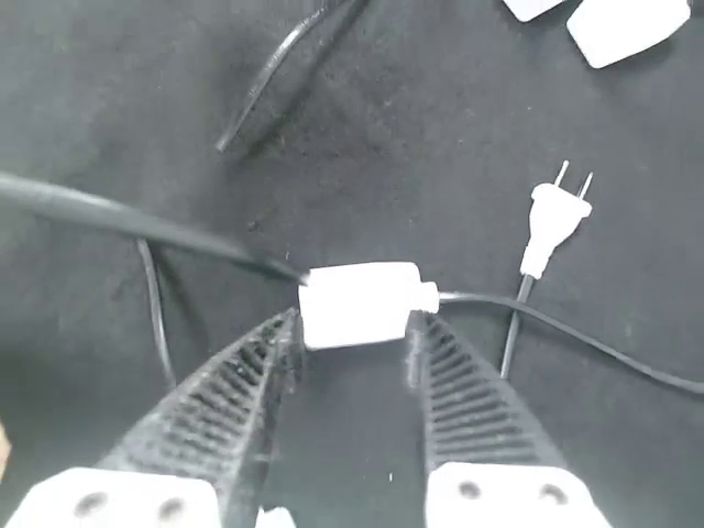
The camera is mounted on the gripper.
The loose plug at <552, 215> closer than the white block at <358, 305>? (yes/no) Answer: No.
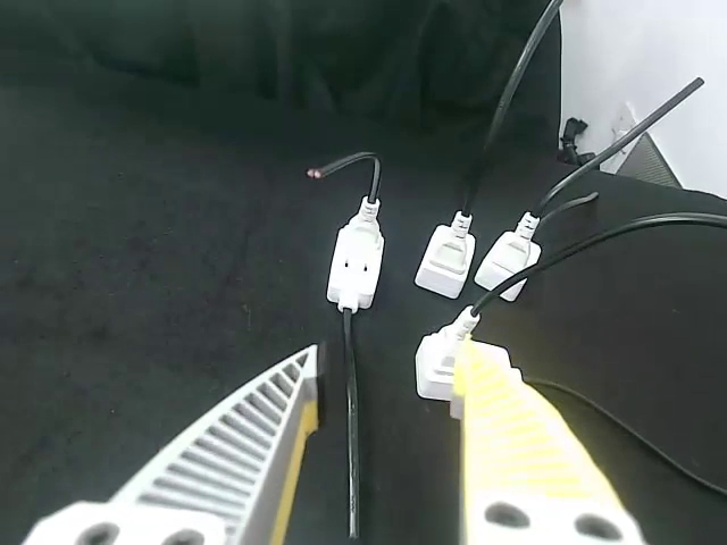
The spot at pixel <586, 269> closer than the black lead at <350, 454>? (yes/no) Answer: No.
